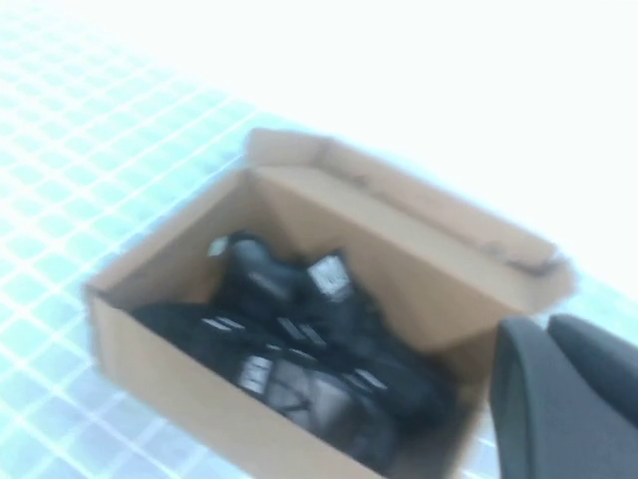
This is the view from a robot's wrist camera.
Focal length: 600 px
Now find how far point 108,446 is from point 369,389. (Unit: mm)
231mm

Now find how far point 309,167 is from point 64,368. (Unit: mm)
325mm

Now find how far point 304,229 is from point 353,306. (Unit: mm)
100mm

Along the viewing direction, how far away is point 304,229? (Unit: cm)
60.4cm

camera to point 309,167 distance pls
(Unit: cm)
67.8cm

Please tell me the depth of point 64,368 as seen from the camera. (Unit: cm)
57.0cm

